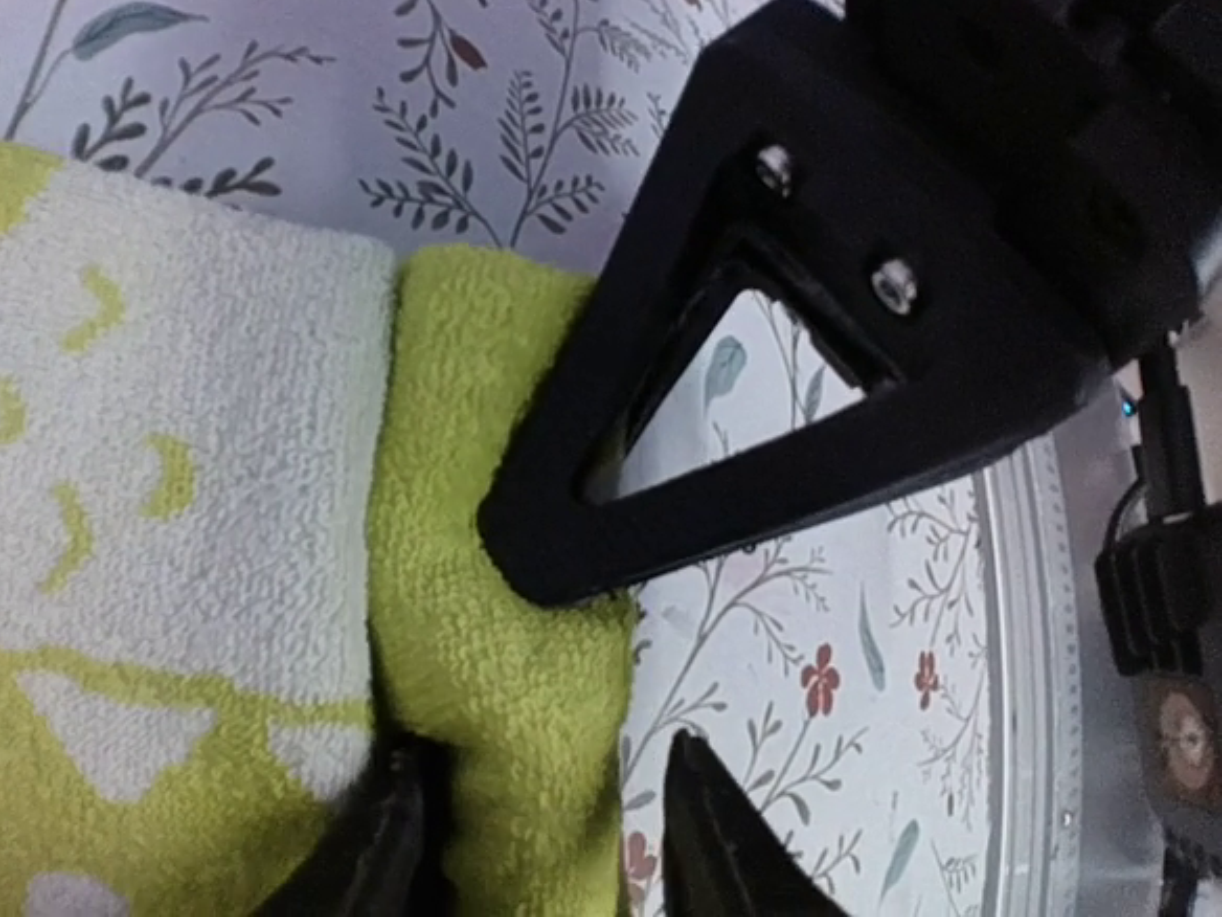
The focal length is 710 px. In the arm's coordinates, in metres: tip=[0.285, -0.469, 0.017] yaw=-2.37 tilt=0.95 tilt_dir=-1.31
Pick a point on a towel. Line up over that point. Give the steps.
Towel: pixel (507, 681)
Going straight down, the gripper lands at: (549, 765)
Offset right in the picture ≈ -0.012 m
Offset up in the picture ≈ 0.013 m
Picture right, in the arm's axes = (cos(yaw), sin(yaw)) = (cos(-2.37), sin(-2.37)) = (-0.717, -0.697)
Picture up, in the arm's axes = (-sin(yaw), cos(yaw)) = (0.697, -0.717)
Move = offset right × picture right + offset up × picture up = -0.012 × (-0.717, -0.697) + 0.013 × (0.697, -0.717) = (0.018, -0.001) m
Target = tip + move = (0.285, -0.469) + (0.018, -0.001) = (0.303, -0.470) m
Length of the move = √(0.018² + (-0.001)²) = 0.018 m
Lined up to begin with (within 0.02 m)? 0.018 < 0.02, so yes
